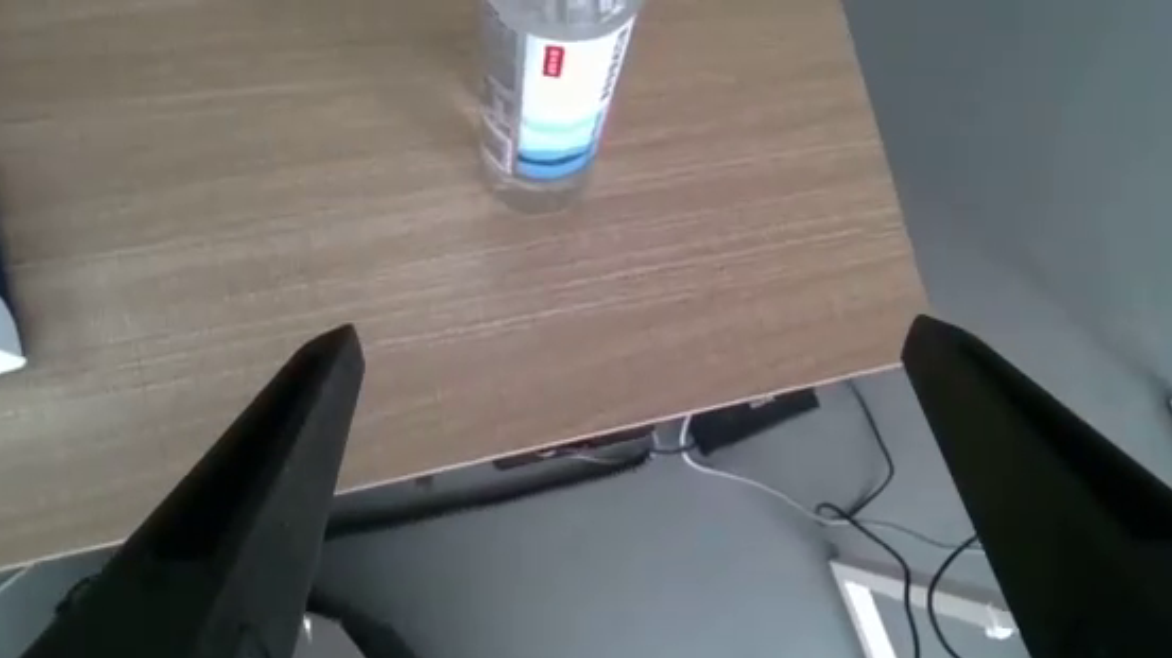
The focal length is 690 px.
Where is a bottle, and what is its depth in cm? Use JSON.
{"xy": [557, 41], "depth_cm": 20.2}
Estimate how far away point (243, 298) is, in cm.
31.5
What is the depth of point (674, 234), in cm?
34.2
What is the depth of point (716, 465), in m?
1.081
